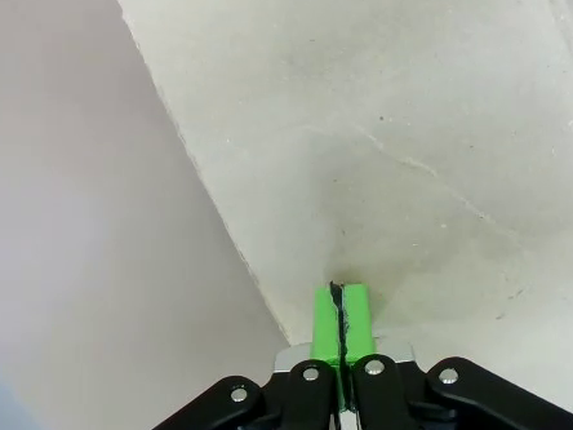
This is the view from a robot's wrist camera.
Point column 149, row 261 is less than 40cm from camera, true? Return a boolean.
True
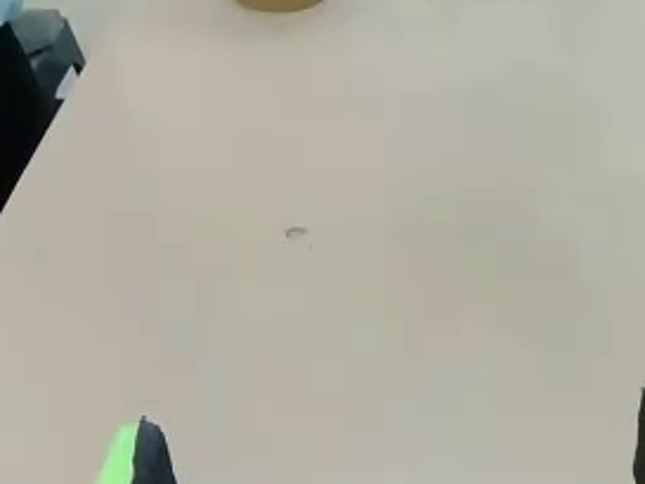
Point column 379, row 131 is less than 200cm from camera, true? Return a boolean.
True
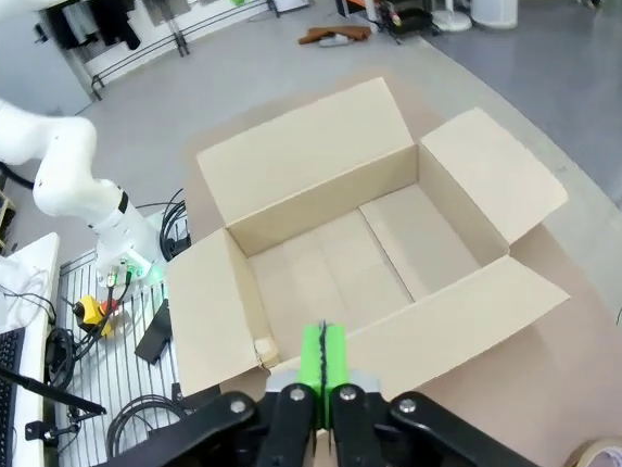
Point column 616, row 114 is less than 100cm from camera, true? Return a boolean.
False
